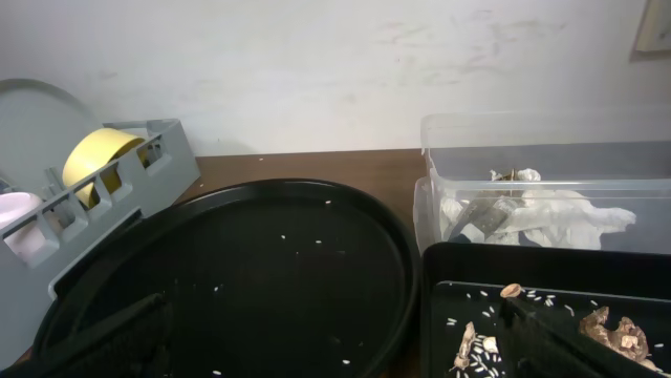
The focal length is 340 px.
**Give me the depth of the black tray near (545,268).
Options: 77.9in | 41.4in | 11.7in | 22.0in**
11.7in

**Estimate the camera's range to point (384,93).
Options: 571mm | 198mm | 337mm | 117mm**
571mm

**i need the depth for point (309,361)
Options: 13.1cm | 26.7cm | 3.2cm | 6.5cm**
26.7cm

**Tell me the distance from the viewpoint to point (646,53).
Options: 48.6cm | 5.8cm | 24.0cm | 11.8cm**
48.6cm

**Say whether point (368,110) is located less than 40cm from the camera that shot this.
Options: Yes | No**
No

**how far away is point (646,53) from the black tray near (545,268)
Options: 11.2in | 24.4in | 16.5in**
16.5in

